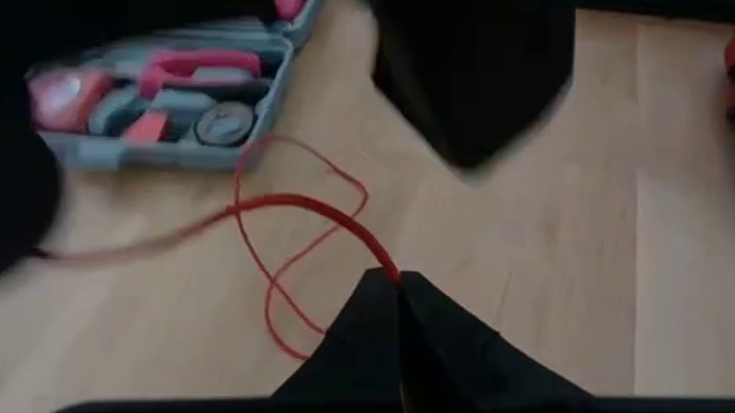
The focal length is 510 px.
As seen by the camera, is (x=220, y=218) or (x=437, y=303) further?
(x=220, y=218)

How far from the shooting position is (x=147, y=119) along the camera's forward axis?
0.353 m

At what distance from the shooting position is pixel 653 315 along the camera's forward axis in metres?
0.261

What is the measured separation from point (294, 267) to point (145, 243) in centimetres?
9.7

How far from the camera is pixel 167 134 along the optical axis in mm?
348

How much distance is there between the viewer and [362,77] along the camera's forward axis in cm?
39.2

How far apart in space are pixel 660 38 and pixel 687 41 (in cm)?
1.9

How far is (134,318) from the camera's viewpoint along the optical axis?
0.915 feet

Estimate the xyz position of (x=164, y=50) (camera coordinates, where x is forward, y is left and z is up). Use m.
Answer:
(0.393, 0.160, 0.123)

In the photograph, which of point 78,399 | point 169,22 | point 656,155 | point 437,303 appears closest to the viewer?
point 437,303

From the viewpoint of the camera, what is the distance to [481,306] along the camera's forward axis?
0.887ft

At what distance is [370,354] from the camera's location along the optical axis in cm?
6.8

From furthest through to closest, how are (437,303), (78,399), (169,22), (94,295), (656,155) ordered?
(656,155) → (94,295) → (78,399) → (169,22) → (437,303)

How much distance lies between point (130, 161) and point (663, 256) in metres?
0.332

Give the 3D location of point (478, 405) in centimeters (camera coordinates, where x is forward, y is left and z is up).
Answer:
(5.8, -1.3, -2.3)

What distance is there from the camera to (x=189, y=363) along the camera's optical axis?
0.857ft

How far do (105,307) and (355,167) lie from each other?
17.3cm

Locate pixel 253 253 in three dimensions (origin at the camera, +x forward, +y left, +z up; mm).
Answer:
(299, 68, -28)

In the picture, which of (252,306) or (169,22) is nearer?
(169,22)

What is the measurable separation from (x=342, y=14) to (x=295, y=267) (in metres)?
0.258

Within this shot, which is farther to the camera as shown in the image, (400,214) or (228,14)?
(400,214)

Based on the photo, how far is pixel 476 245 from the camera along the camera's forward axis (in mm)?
293

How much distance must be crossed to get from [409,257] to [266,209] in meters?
0.097
